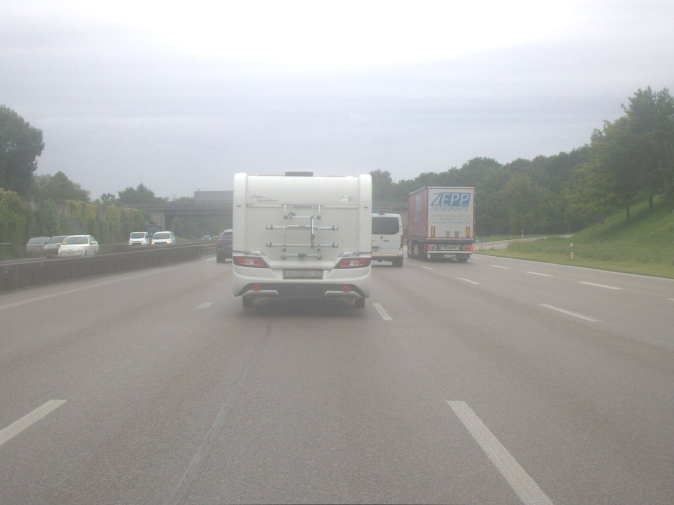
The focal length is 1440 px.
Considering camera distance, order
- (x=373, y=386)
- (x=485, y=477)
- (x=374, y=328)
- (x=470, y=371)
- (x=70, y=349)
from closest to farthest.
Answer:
(x=485, y=477)
(x=373, y=386)
(x=470, y=371)
(x=70, y=349)
(x=374, y=328)

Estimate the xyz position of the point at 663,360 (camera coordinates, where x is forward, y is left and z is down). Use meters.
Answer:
(17.26, -3.90, 1.28)

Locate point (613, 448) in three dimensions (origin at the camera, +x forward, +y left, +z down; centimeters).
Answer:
(1023, -196, 138)

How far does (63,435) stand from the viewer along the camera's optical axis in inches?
414

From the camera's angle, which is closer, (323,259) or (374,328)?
(374,328)

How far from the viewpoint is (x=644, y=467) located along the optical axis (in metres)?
9.39

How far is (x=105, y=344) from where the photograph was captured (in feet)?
61.4

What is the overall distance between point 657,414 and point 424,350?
21.2 ft

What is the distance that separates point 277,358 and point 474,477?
838 cm

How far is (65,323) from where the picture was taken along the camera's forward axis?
2261 cm

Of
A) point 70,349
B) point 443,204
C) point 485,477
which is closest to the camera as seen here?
point 485,477

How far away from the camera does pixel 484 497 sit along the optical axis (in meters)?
8.24

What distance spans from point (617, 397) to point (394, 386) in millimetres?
2165

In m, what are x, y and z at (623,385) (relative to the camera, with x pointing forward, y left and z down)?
(14.24, -2.83, 1.31)

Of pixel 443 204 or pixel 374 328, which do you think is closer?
pixel 374 328

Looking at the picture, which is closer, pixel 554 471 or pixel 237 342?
pixel 554 471

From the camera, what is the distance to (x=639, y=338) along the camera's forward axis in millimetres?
20411

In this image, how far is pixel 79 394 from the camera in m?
13.2

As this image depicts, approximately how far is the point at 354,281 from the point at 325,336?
12.3 feet

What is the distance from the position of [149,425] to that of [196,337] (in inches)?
343

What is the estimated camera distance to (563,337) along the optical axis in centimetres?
2051

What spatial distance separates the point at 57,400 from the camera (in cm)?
1263

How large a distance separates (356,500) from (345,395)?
4.98m
